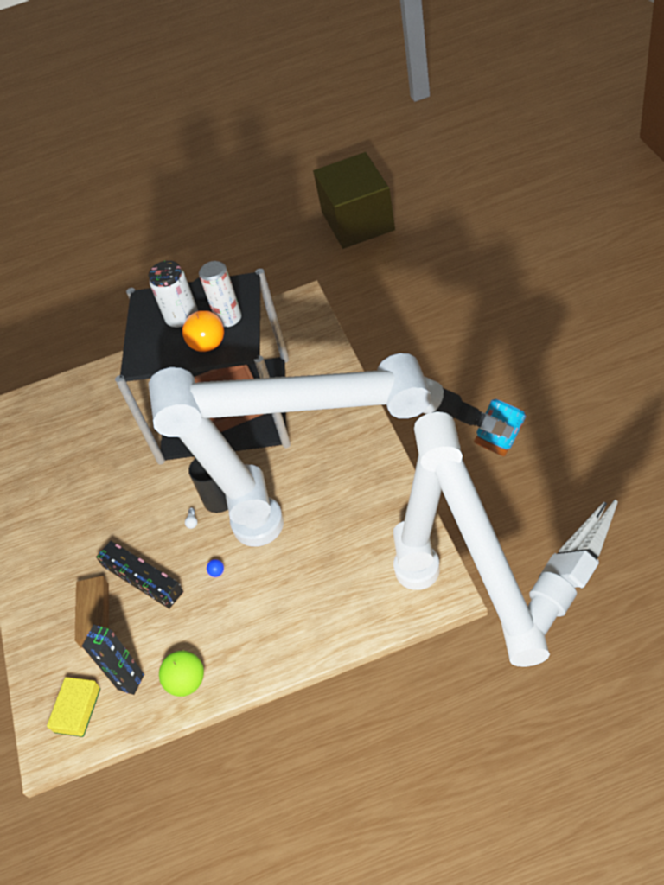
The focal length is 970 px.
What's the straight distance from the surface at (411, 512) over to the box at (140, 575), in m?

0.58 metres

Give the 3D distance separating the jar at (510, 420) and the surface at (308, 165). (Unit: m)

2.43 metres

distance the surface at (653, 279) and the surface at (628, 144)
(Unit: m)

0.75 metres

